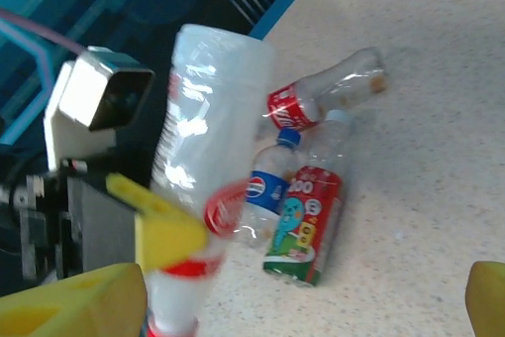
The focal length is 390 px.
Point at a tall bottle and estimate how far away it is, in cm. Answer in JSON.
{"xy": [310, 213], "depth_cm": 40.5}
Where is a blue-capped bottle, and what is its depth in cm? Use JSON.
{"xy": [274, 165], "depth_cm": 48.2}
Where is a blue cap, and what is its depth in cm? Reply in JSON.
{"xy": [288, 135], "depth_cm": 50.6}
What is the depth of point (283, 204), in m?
0.426
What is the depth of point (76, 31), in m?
0.619
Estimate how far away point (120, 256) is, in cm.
19.7
